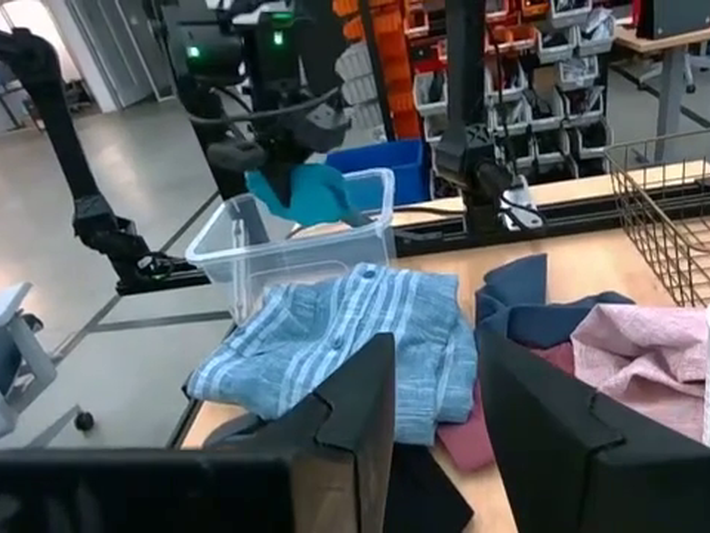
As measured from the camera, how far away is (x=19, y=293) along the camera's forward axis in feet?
4.550

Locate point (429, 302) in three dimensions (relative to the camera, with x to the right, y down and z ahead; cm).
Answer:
(8.3, 4.0, 52.1)

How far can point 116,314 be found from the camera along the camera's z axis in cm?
257.4

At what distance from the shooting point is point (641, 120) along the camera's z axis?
3.060 m

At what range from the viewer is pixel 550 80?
6.983ft

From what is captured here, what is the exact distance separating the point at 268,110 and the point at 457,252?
36.2cm

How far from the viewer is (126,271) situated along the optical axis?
2.734 ft

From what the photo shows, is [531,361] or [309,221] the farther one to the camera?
[309,221]

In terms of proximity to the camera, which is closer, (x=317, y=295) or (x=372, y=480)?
(x=372, y=480)

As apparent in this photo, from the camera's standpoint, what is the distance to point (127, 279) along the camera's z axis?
2.761 feet

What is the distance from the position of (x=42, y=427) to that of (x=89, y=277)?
1284 millimetres

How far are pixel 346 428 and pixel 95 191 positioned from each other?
0.850 m

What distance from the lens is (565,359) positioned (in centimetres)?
46.9

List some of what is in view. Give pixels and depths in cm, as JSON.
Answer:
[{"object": "teal cloth", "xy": [308, 188], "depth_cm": 57.8}]

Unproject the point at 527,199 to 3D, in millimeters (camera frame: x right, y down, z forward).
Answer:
(279, -109, 753)

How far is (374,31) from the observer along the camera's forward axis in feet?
7.963

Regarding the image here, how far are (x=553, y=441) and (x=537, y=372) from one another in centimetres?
1.6

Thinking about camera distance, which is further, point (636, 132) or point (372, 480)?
point (636, 132)
